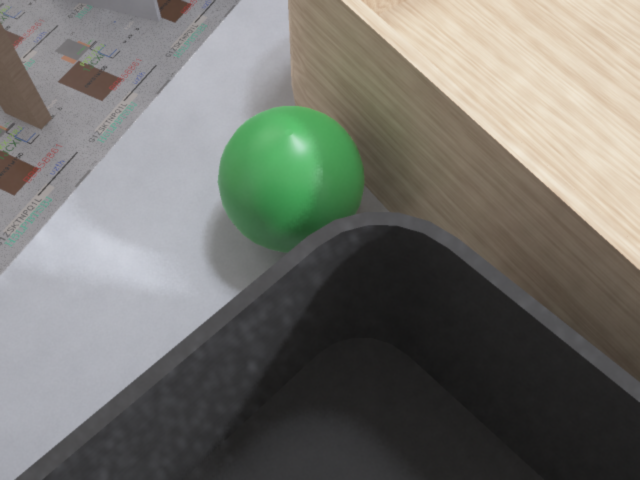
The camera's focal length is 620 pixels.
(1) Give me the range from the camera to the ball seen at x=289, y=176. Answer in centimetres. Just the number.
Solution: 21.5
(2) What depth does the camera see pixel x=598, y=252 at? Answer in centimetres. Just the number.
Solution: 17.2
(3) Pixel x=309, y=202: less than 50 centimeters from camera? (yes/no)
Solution: Yes.
